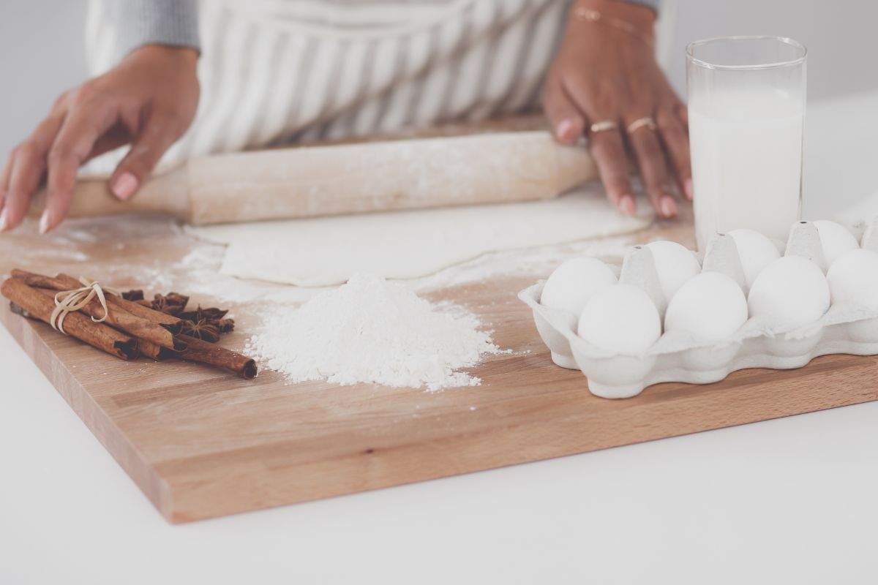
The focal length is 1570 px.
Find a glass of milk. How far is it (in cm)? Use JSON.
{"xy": [745, 133], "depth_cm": 93.4}
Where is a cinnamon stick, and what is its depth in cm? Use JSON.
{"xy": [113, 313], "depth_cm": 88.2}
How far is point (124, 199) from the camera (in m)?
1.093
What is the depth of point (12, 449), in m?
0.830
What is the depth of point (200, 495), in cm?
75.5
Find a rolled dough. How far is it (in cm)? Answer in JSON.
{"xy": [408, 240], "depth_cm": 106.7}
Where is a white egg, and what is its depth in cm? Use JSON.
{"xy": [620, 320], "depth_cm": 78.0}
